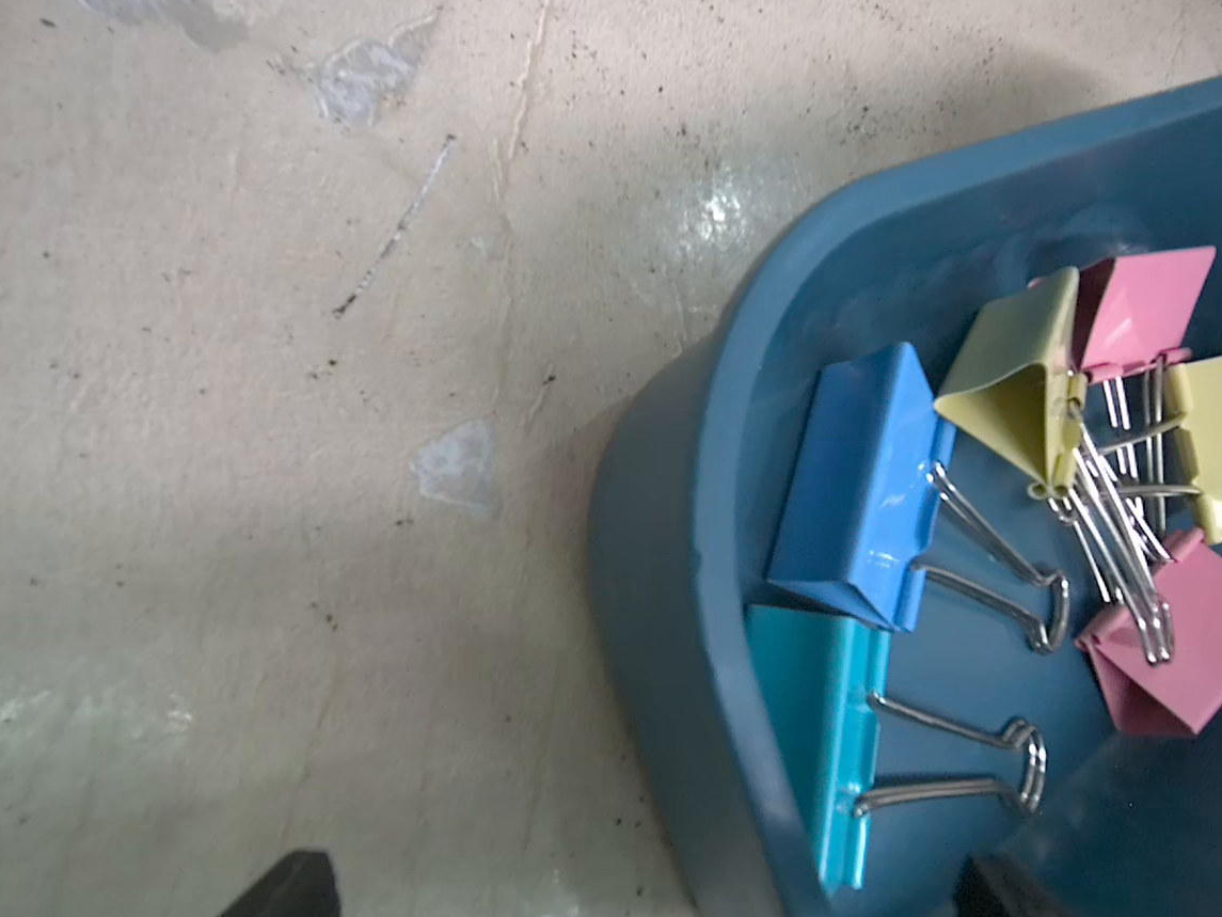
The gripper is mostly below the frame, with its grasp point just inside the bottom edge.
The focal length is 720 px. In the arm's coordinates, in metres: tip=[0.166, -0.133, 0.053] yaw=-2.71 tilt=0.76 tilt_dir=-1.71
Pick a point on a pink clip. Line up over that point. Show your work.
Pink clip: at (1139, 294)
Where the gripper would land: (567, 812)
Offset right in the picture ≈ 0.147 m
Offset up in the picture ≈ 0.111 m
Picture right, in the arm's axes = (cos(yaw), sin(yaw)) = (cos(-2.71), sin(-2.71)) = (-0.908, -0.418)
Picture up, in the arm's axes = (-sin(yaw), cos(yaw)) = (0.418, -0.908)
Move = offset right × picture right + offset up × picture up = 0.147 × (-0.908, -0.418) + 0.111 × (0.418, -0.908) = (-0.087, -0.162) m
New position = tip + move = (0.166, -0.133) + (-0.087, -0.162) = (0.079, -0.295) m
Distance to move = √((-0.087)² + (-0.162)²) = 0.184 m
Lined up already (within 0.02 m)? 0.184 ≥ 0.02, so no
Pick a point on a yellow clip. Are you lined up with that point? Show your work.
Yellow clip: at (1011, 396)
Where the gripper would land: (567, 812)
Offset right in the picture ≈ 0.095 m
Offset up in the picture ≈ 0.078 m
Picture right, in the arm's axes = (cos(yaw), sin(yaw)) = (cos(-2.71), sin(-2.71)) = (-0.908, -0.418)
Picture up, in the arm's axes = (-sin(yaw), cos(yaw)) = (0.418, -0.908)
Move = offset right × picture right + offset up × picture up = 0.095 × (-0.908, -0.418) + 0.078 × (0.418, -0.908) = (-0.054, -0.111) m
New position = tip + move = (0.166, -0.133) + (-0.054, -0.111) = (0.112, -0.244) m
Distance to move = √((-0.054)² + (-0.111)²) = 0.123 m
Lined up (within 0.02 m)? 0.123 ≥ 0.02, so no
